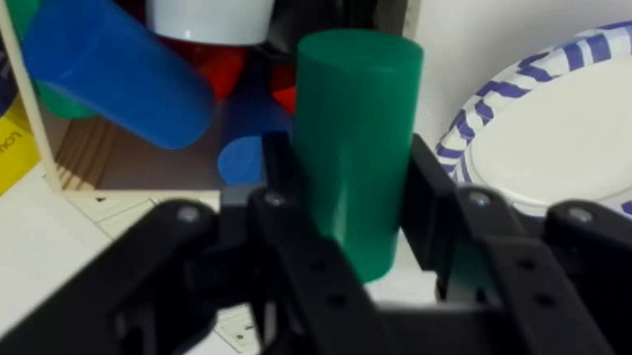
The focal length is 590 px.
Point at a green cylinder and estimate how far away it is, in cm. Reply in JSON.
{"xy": [358, 69], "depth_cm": 13.6}
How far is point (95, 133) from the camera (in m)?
0.240
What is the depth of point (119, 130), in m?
0.250
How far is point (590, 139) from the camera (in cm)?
27.9
